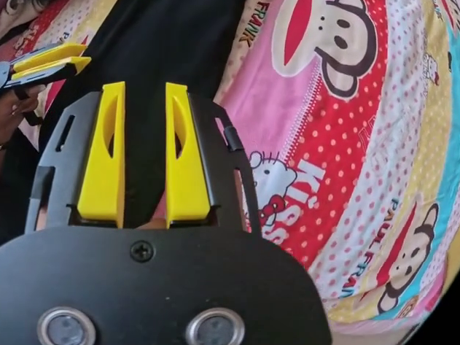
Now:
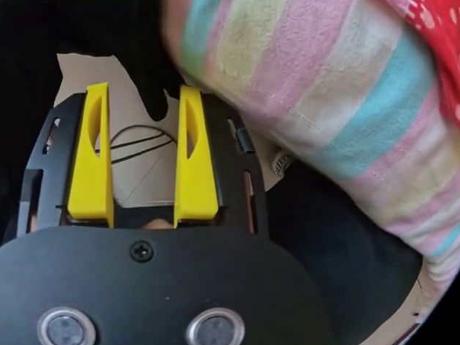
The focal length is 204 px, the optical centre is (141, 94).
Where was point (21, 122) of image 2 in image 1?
hidden
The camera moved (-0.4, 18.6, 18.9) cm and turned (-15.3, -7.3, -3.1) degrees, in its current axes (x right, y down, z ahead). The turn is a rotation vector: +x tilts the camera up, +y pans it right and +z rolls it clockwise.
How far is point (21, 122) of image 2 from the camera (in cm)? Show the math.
Same point in image 1: hidden, so can't triangulate
Depth ~ 31.1 cm
